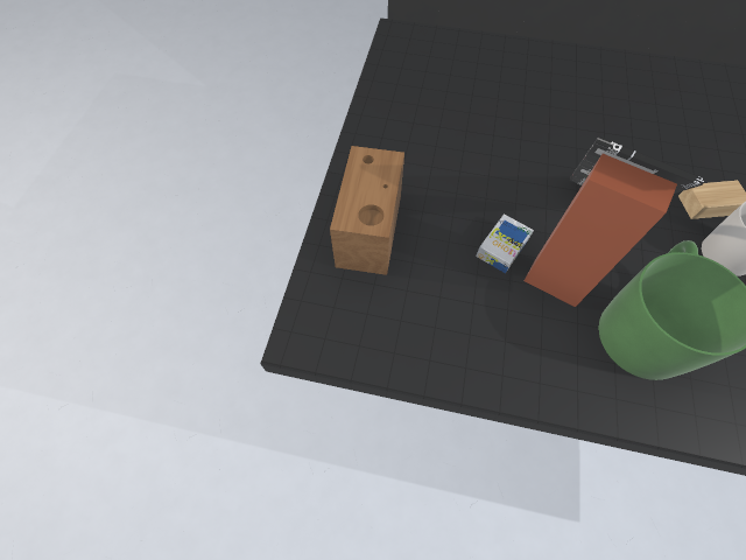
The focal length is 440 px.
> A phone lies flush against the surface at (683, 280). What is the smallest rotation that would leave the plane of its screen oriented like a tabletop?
88 degrees.
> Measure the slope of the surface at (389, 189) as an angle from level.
2 degrees.
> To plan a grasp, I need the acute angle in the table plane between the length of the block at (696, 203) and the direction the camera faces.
84 degrees.
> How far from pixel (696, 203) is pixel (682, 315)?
14.6 cm.
